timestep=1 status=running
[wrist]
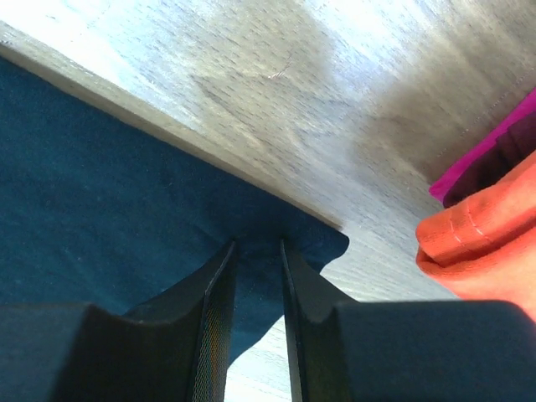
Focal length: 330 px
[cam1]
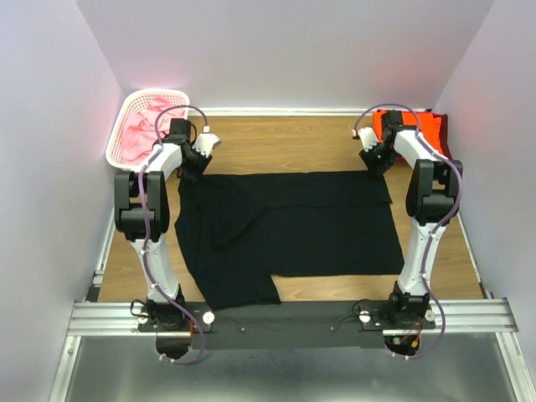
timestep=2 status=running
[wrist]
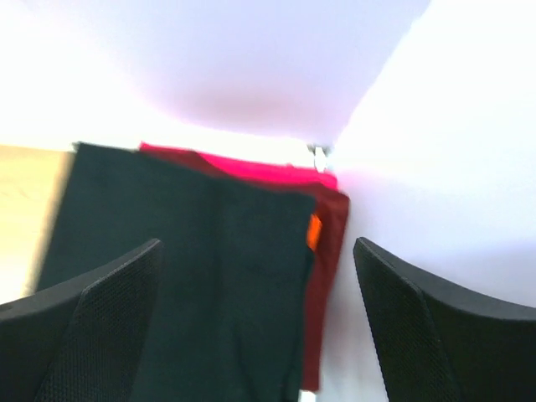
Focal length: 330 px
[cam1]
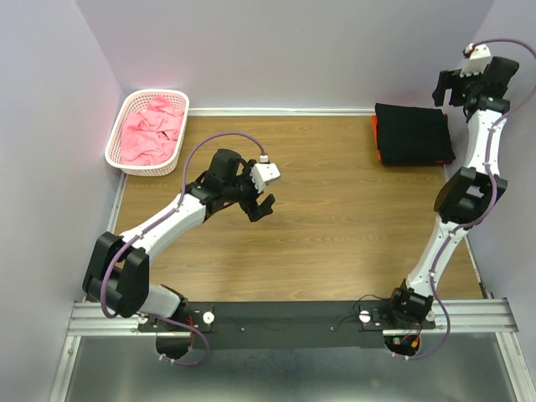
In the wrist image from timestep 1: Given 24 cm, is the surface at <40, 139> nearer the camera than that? yes
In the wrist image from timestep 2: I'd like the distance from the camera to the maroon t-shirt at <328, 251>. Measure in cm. around 34.7 cm
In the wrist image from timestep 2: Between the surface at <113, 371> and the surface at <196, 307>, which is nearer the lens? the surface at <113, 371>
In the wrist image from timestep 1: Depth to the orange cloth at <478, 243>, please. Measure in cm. around 8.6 cm
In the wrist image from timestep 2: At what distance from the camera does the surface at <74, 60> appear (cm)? around 30.7 cm
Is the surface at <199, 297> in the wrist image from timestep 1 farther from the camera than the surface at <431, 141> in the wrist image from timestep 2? no
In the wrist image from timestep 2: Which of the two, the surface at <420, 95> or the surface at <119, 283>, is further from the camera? the surface at <420, 95>
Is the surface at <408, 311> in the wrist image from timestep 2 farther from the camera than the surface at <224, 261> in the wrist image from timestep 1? no
